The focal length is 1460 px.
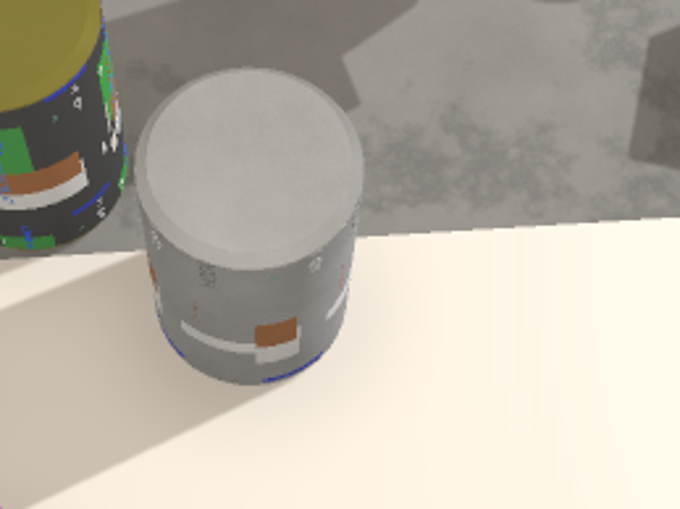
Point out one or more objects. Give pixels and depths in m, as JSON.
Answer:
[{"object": "can", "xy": [9, 82], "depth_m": 0.479}]

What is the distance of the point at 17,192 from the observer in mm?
528

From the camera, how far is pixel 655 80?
0.623 m

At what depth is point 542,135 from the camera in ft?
1.997

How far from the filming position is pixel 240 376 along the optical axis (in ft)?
1.774
